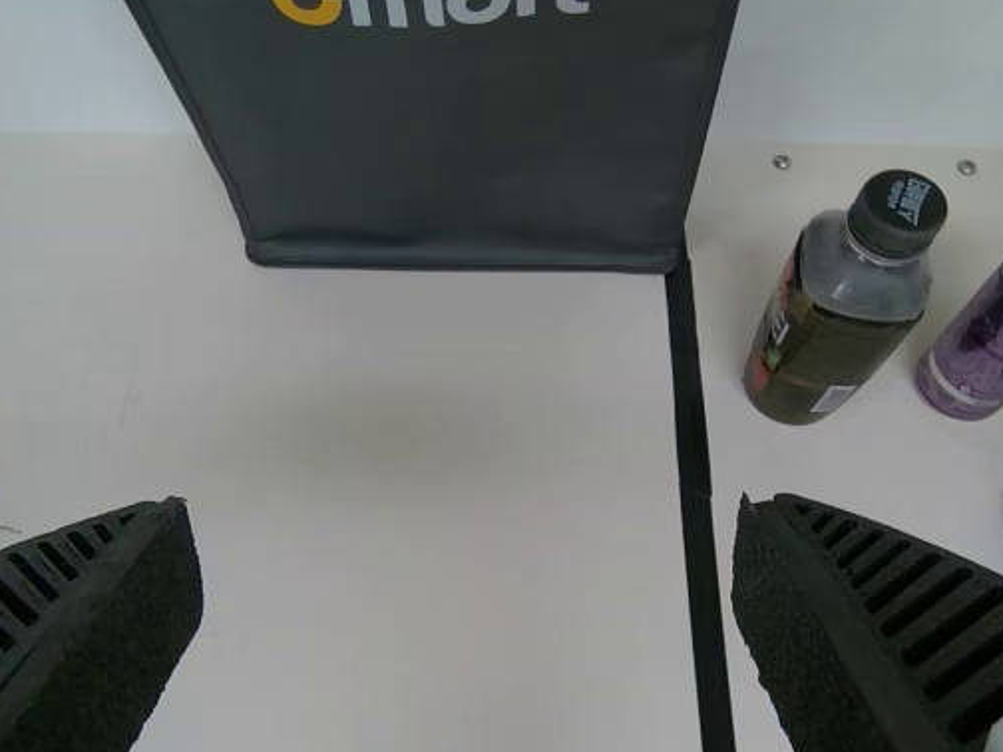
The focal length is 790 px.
estimated 3D distance, the bottle seen at 850,295 to the black strip seen at 683,359 (centimeters)	14.1
the bottle seen at 850,295 width, estimated (centimeters)	6.9
distance from camera to the bottle seen at 850,295 (centimeters)	38.4
